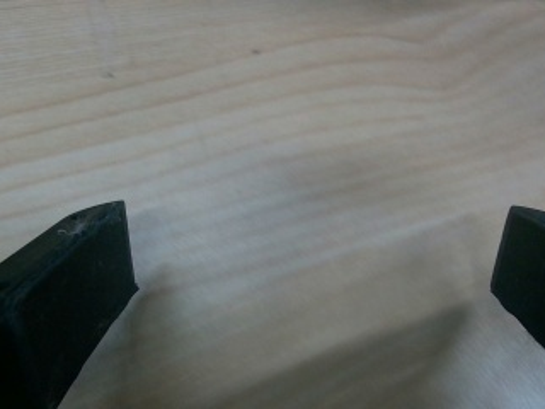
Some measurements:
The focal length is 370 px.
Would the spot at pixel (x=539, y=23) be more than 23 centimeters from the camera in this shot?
no
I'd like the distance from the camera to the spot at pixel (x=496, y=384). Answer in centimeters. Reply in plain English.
The depth of the spot at pixel (x=496, y=384) is 9.3 centimeters.
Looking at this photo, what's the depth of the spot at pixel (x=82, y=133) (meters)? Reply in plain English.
In this image, the depth of the spot at pixel (x=82, y=133) is roughly 0.124 meters.
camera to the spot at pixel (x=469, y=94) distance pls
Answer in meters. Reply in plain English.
In this image, the depth of the spot at pixel (x=469, y=94) is roughly 0.134 meters.
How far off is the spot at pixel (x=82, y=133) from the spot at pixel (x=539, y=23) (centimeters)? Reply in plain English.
As the crow flies, the spot at pixel (x=539, y=23) to the spot at pixel (x=82, y=133) is 18.5 centimeters.
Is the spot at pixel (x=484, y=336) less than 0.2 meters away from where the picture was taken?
yes
